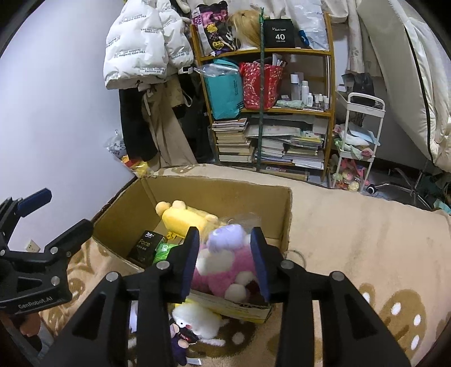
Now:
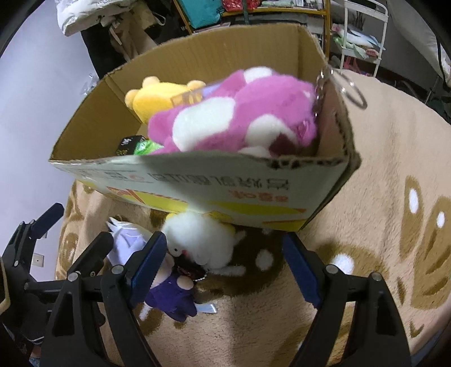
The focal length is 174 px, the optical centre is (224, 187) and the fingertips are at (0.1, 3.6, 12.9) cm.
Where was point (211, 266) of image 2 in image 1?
[203, 336]
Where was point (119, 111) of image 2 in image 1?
[147, 206]
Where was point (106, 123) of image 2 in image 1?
[136, 216]
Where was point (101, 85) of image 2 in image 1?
[136, 183]
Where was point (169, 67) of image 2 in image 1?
[193, 194]
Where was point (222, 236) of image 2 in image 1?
[213, 320]
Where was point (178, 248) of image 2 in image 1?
[184, 323]
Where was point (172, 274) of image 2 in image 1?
[175, 337]
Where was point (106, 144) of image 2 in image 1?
[133, 231]
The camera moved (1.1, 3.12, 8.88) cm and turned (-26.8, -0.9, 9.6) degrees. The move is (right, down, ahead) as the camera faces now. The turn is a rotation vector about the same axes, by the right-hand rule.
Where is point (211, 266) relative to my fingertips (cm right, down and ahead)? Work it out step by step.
Match in image 1: (203, 336)
Lens distortion: too large to triangulate
Depth by eye: about 12.7 cm
Right of the camera: about -1.0 cm
Down from the camera: about 6.2 cm
From the fingertips = (right, down, depth) - fingertips = (-1.0, 6.2, 12.7) - (0.1, 3.6, 12.9) = (-1.1, 2.6, -0.2) cm
Would the fingertips close on that exact spot? no
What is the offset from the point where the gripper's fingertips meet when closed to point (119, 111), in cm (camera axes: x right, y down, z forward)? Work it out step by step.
Match in image 1: (147, 206)
Lens distortion: too large to triangulate
Depth by eye: about 20.4 cm
Right of the camera: about -15.4 cm
Down from the camera: about -11.2 cm
From the fingertips = (right, down, depth) - fingertips = (-15.4, -11.2, 20.4) - (0.1, 3.6, 12.9) = (-15.5, -14.8, 7.5) cm
Would the fingertips close on that exact spot? no
